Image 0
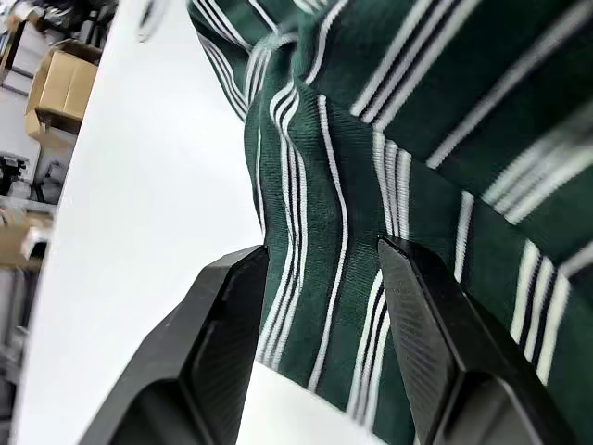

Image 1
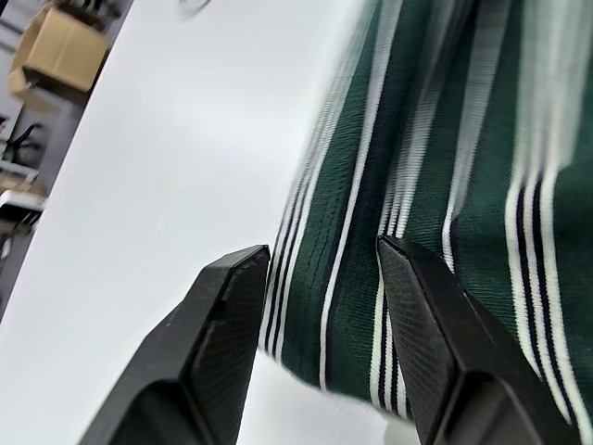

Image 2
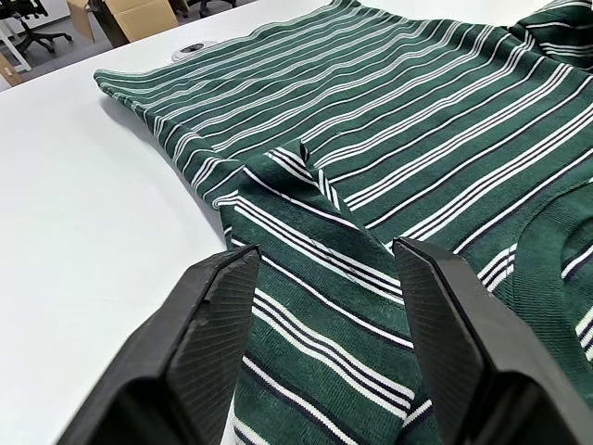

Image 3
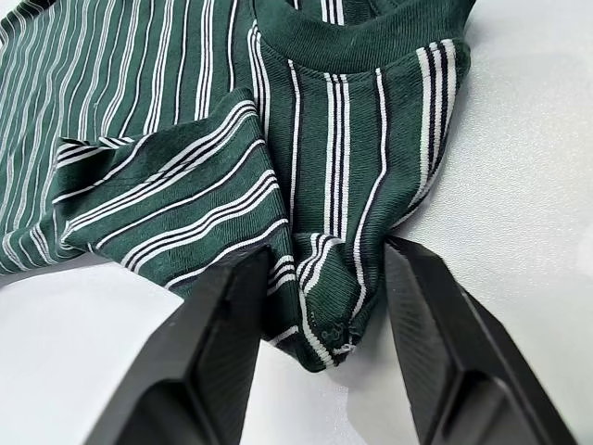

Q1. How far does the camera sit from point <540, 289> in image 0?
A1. 7.6cm

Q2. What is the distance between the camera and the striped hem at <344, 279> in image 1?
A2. 9.6cm

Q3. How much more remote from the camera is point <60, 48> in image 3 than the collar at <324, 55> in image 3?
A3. 13.8cm

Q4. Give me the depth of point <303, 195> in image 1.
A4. 11.0cm

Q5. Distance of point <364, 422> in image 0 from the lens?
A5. 10.0cm

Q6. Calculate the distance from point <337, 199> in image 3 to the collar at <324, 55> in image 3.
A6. 5.8cm

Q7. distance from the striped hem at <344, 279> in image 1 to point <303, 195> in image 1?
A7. 3.7cm

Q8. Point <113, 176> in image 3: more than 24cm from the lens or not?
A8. nope

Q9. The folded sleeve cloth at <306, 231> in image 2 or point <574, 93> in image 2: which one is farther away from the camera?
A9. point <574, 93> in image 2

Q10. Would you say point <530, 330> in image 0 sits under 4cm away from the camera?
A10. nope

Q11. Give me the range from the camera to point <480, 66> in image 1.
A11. 10.0cm

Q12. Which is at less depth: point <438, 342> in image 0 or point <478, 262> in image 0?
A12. point <438, 342> in image 0

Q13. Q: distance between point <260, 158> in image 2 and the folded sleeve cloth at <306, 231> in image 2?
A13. 6.0cm

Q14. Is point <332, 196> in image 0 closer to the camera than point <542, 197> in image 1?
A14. nope

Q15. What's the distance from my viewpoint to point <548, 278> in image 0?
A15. 7.6cm

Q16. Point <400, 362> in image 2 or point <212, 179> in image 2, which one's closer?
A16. point <400, 362> in image 2

